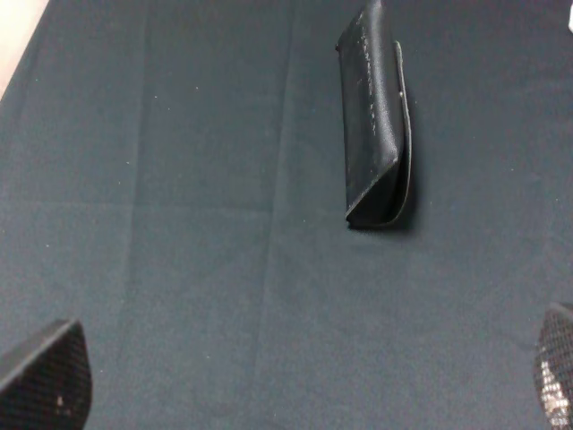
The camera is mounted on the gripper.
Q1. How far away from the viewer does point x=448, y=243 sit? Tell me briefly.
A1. Roughly 0.391 m from the viewpoint.

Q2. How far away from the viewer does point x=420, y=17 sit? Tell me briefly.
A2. Roughly 0.513 m from the viewpoint.

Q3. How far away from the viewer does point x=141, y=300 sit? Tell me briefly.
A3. Roughly 0.357 m from the viewpoint.

